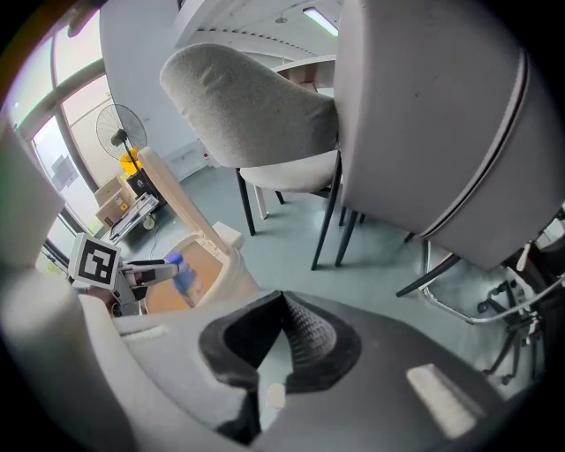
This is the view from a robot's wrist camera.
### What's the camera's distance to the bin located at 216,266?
0.395 meters

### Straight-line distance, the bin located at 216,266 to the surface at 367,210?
0.446 meters

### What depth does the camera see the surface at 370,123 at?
0.121 meters

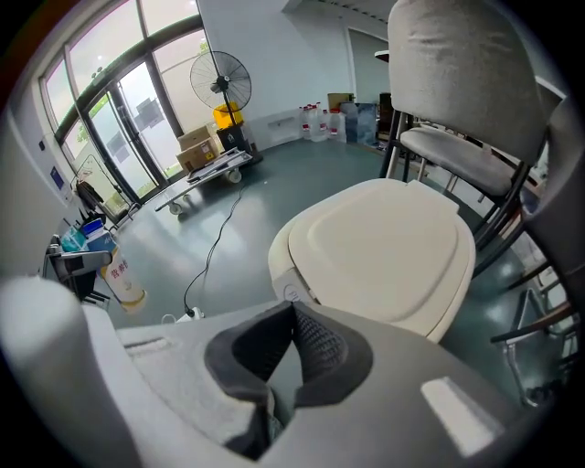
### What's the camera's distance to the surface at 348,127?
2.147 meters

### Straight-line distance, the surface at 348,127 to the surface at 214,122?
2.431 meters

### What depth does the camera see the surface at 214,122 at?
1.786 meters

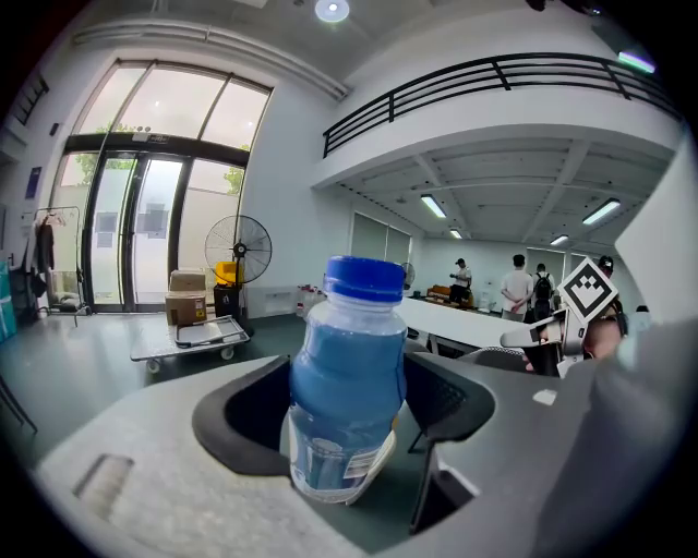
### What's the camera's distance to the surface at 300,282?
3.065 meters

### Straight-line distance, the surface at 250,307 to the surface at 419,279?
6.688 meters

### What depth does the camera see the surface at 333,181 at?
2.636 meters

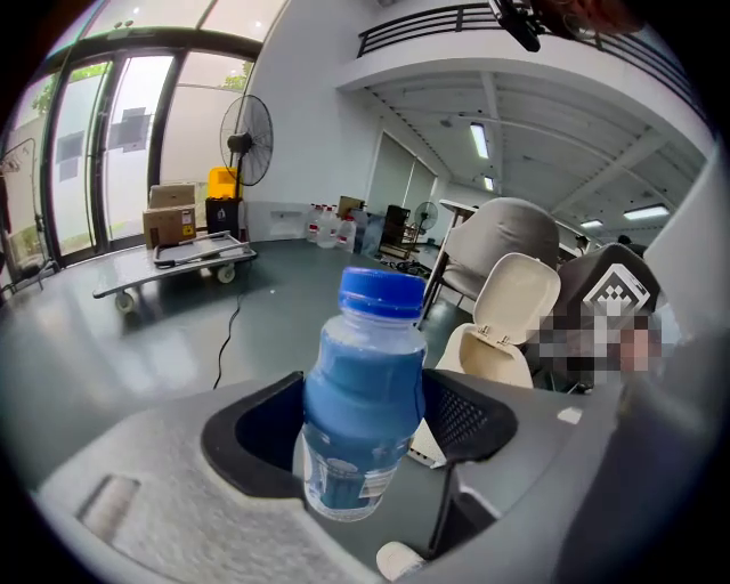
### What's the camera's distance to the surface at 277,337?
0.775 meters

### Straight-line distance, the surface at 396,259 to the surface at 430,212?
2.340 meters

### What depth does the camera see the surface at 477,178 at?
4.586 meters

